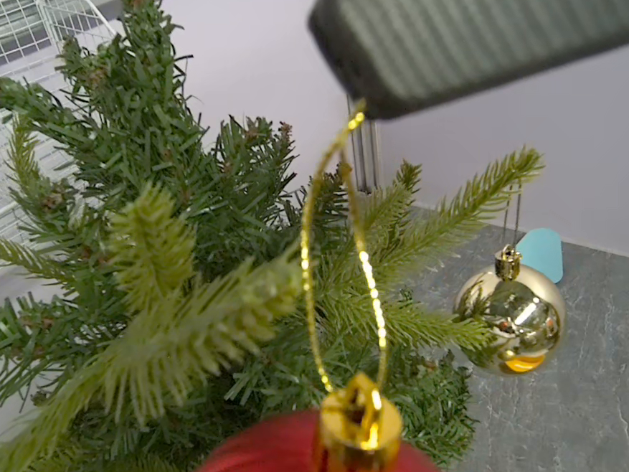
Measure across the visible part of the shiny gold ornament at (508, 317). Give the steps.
Actual size ≈ 5.6 cm
Edges: (471, 360), (545, 276)
Size in the image = √((545 - 471)² + (360 - 276)²) = 112 px
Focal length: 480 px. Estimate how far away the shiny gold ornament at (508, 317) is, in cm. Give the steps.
Distance from the camera = focal length × actual size / size in the image = 480 × 5.6 / 112 = 24.0 cm
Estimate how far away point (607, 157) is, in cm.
61.3
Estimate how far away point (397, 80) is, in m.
0.05
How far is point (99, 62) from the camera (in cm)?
15.2
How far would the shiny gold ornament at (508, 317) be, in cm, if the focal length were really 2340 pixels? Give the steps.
Distance from the camera = focal length × actual size / size in the image = 2340 × 5.6 / 112 = 117.0 cm
